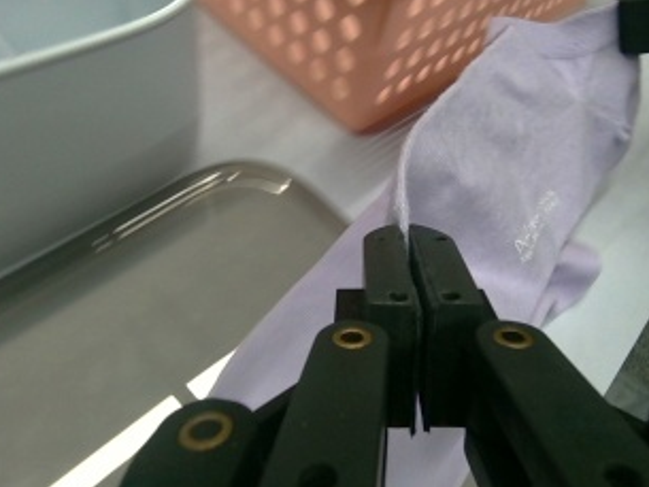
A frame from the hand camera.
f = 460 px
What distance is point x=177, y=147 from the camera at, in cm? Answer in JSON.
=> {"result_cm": 18.0}
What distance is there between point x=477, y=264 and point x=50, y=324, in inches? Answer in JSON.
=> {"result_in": 5.9}
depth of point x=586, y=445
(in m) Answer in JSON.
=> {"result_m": 0.048}
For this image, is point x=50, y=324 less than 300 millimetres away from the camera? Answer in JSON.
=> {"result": true}
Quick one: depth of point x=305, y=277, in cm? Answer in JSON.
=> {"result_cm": 17.8}
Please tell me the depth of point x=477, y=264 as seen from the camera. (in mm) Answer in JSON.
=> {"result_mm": 169}
